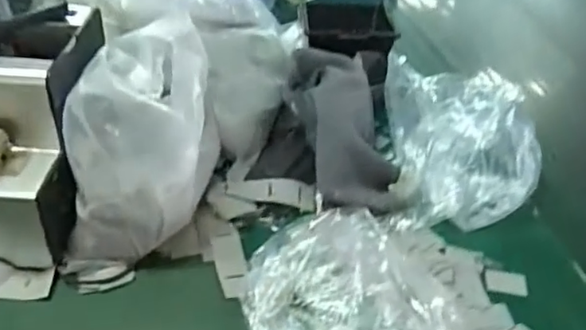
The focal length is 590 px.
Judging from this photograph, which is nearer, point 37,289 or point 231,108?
point 37,289

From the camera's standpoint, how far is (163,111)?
0.427 metres

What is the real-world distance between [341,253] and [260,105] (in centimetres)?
17.7

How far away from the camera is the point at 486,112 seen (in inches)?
23.01

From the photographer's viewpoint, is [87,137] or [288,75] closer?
[87,137]

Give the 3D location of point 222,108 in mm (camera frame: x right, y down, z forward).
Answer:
(-67, -53, 559)

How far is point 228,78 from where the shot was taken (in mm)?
564

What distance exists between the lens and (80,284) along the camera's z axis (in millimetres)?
453

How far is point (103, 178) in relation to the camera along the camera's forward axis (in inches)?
17.73

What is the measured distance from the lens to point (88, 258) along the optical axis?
1.511 feet

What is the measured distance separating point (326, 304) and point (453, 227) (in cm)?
14.9

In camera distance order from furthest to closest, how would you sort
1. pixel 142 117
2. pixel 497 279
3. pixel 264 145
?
1. pixel 264 145
2. pixel 497 279
3. pixel 142 117

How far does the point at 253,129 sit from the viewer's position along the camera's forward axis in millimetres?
581

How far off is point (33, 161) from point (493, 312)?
0.376m

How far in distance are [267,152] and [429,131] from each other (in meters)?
0.166

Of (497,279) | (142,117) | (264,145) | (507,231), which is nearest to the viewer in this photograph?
(142,117)

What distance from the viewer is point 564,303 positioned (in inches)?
18.67

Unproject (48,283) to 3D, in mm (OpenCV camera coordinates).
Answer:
(-188, 91, 453)

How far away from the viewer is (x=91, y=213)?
444 mm

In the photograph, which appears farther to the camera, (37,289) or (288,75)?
(288,75)

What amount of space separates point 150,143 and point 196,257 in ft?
0.344

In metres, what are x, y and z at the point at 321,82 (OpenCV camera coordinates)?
(0.028, -0.081, 0.577)

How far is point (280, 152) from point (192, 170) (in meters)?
0.143
